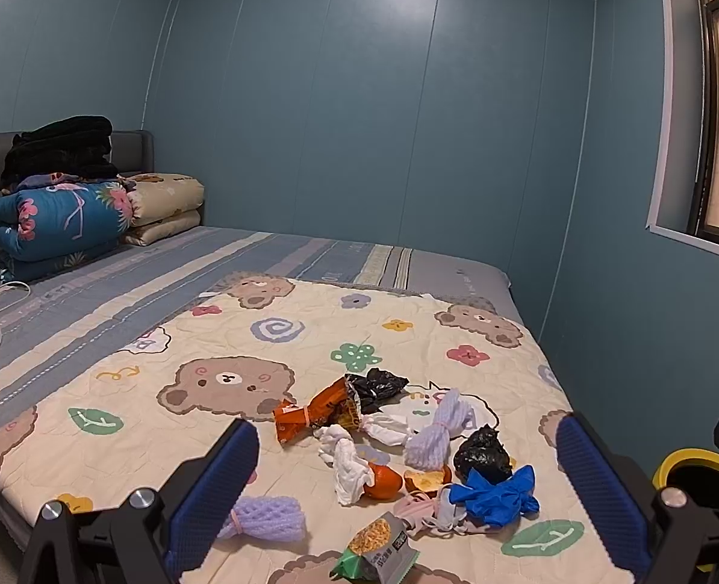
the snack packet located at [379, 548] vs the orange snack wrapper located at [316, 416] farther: The orange snack wrapper.
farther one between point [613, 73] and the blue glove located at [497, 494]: Point [613, 73].
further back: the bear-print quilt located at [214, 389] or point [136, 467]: The bear-print quilt located at [214, 389].
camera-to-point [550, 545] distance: 28.8 cm.
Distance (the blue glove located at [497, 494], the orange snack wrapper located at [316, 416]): 25.6 cm.
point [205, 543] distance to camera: 7.5 cm.
